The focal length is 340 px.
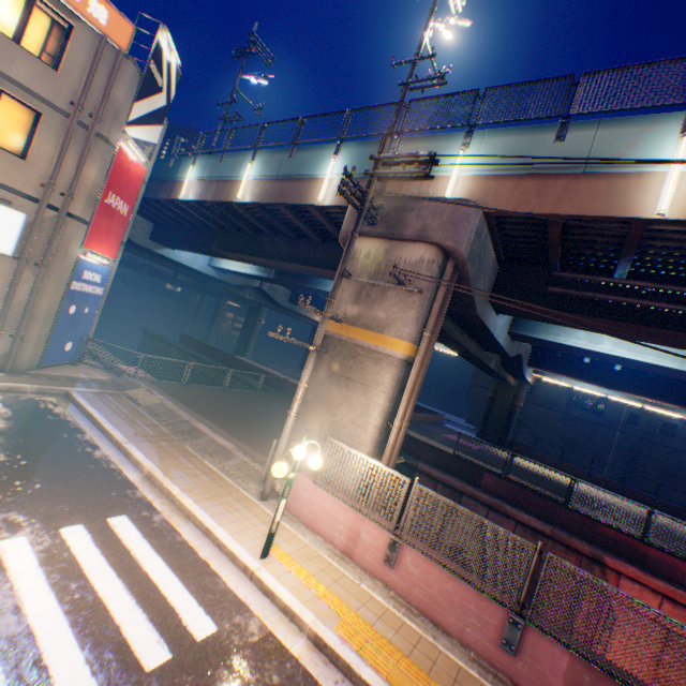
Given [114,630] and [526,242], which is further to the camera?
[526,242]

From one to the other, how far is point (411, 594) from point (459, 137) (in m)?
12.1

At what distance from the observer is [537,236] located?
10398mm

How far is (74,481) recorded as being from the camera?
736cm

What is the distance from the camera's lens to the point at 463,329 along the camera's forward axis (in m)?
15.7

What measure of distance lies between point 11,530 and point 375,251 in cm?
999

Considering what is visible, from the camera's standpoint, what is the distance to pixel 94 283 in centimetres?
1438

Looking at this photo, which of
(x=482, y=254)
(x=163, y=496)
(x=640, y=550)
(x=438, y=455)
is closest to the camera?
(x=163, y=496)

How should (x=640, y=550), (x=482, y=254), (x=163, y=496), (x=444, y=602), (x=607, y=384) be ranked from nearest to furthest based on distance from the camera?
(x=444, y=602) → (x=163, y=496) → (x=482, y=254) → (x=640, y=550) → (x=607, y=384)

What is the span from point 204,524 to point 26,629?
308cm

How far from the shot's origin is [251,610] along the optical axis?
5.62 m

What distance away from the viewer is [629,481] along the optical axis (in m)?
39.4

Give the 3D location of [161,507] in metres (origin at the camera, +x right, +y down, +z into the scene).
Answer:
(-3.96, 3.58, 7.47)

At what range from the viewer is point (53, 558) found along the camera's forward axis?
17.5 feet

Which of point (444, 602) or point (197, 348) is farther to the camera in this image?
point (197, 348)

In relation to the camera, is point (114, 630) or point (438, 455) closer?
point (114, 630)

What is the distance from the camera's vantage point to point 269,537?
6641 millimetres

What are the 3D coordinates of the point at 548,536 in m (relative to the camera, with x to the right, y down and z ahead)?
(8.50, 8.01, 14.20)

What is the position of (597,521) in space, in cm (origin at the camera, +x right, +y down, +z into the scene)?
(1015, 711, 1367)

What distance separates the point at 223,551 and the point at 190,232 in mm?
22852

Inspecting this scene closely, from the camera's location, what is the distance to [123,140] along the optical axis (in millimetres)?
13117

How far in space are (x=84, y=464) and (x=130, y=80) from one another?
13150mm

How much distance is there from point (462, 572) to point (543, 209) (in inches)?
343
